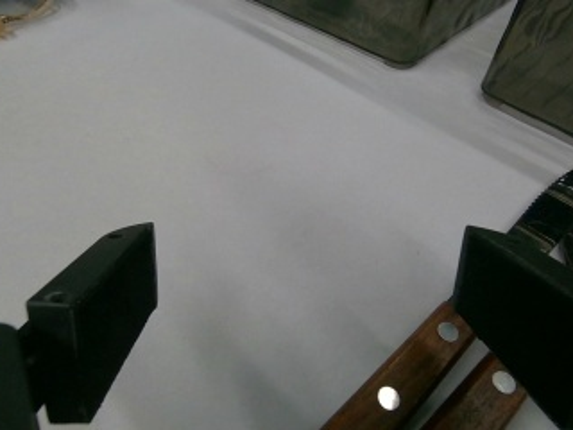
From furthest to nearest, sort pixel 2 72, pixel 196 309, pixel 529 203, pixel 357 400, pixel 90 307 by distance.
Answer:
pixel 2 72
pixel 529 203
pixel 196 309
pixel 357 400
pixel 90 307

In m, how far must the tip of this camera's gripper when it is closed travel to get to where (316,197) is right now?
0.05

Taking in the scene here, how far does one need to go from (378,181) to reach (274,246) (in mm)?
53

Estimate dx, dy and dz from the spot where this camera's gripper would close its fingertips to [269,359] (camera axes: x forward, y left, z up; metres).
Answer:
(0.009, 0.008, -0.039)

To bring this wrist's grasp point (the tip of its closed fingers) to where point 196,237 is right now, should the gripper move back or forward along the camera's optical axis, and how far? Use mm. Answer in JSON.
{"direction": "forward", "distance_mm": 38}

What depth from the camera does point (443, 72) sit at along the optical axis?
21.1 cm

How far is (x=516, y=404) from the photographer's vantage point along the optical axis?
0.10 metres

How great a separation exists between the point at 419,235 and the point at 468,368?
48mm

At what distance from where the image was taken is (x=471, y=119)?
0.19 meters

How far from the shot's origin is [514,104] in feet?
0.61

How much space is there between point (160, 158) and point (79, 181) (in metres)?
0.04

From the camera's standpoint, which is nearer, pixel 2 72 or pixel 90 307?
pixel 90 307

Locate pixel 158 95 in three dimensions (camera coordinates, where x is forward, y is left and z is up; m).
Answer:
(0.209, 0.070, 0.065)

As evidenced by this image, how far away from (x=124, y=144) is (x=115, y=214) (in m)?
0.04

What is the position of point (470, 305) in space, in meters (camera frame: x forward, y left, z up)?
(0.090, -0.042, -0.021)

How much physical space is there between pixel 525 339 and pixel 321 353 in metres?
0.06

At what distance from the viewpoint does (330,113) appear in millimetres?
193

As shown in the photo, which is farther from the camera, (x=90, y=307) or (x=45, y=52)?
(x=45, y=52)

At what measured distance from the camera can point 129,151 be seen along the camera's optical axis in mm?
183

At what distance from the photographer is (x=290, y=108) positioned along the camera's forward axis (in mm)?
198

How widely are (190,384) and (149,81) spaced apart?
17.1 cm

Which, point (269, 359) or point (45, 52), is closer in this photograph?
point (269, 359)

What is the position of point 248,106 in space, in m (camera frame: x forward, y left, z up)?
(0.200, 0.020, 0.056)

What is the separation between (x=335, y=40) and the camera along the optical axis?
23.5 cm

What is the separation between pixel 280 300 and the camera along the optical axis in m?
0.13

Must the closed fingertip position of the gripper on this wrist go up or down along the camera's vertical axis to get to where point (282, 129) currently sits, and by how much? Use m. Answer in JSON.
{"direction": "up", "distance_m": 0.047}

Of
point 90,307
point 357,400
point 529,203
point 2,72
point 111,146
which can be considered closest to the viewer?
point 90,307
